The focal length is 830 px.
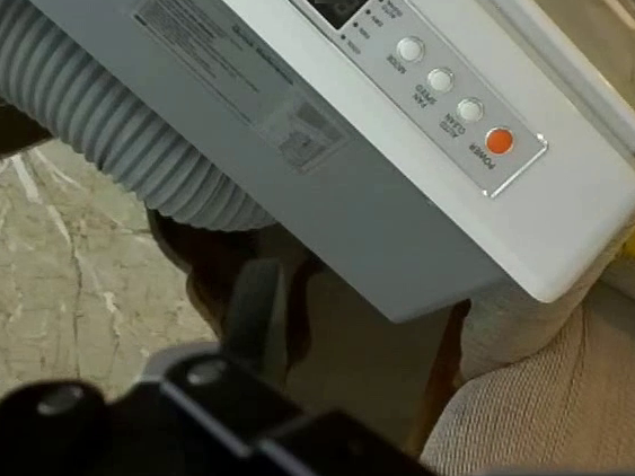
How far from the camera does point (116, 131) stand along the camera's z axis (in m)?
0.738

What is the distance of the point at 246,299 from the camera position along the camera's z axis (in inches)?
5.55

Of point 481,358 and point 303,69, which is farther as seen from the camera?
point 481,358

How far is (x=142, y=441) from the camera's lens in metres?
0.114

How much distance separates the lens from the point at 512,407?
0.891 meters

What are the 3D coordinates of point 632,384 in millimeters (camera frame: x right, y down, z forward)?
(368, 170, 968)

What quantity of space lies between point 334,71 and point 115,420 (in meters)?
0.383

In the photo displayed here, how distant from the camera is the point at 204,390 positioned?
113 mm

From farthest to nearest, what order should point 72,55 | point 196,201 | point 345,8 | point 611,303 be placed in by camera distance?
1. point 611,303
2. point 196,201
3. point 72,55
4. point 345,8

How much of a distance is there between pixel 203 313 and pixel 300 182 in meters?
0.420

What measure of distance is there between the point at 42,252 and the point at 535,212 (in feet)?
2.002

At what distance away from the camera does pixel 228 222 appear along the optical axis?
0.813 metres

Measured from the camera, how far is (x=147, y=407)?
117 mm

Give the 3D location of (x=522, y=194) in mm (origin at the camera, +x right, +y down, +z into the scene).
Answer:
(126, -27, 504)

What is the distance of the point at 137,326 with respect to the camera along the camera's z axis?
3.172 feet

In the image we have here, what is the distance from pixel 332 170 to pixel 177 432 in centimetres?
44.2

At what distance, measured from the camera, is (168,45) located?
52.0 cm

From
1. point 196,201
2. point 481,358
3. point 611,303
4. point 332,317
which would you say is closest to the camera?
point 196,201

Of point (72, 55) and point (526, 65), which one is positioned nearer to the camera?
point (526, 65)

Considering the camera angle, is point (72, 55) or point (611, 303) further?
point (611, 303)

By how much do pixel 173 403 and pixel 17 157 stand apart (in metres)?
0.818

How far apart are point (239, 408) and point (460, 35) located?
39.1 centimetres

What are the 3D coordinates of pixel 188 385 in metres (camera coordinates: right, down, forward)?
(-0.017, 0.020, 0.114)
